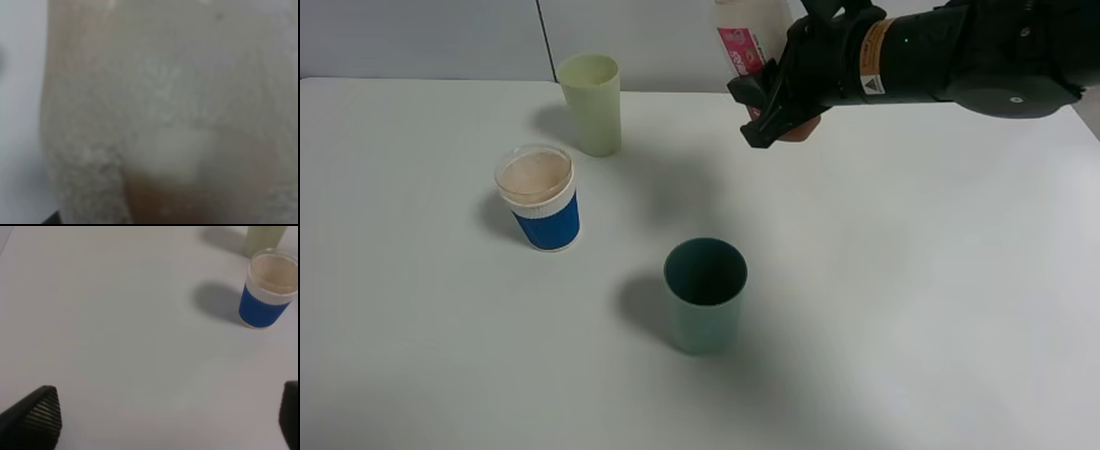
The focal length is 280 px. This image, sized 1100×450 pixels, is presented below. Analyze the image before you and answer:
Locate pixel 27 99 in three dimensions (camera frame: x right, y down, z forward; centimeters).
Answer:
(-13.4, -1.5, 31.3)

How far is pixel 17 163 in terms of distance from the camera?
268 millimetres

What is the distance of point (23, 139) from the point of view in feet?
0.933

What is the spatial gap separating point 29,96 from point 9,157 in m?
0.076

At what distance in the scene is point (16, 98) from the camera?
12.23 inches

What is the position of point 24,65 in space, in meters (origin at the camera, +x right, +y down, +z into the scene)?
(-0.148, -0.057, 0.339)

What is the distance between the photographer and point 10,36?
0.359 metres

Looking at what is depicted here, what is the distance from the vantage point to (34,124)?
0.297m

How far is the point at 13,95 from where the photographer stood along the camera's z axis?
31.2 centimetres

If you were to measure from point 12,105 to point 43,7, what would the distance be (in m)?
0.173

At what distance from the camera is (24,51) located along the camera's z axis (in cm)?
35.1

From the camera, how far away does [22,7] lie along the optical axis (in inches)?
15.49

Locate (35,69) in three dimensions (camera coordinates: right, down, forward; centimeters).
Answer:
(-13.5, -5.3, 34.0)

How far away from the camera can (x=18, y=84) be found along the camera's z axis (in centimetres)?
32.2

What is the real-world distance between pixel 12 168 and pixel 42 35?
0.619ft
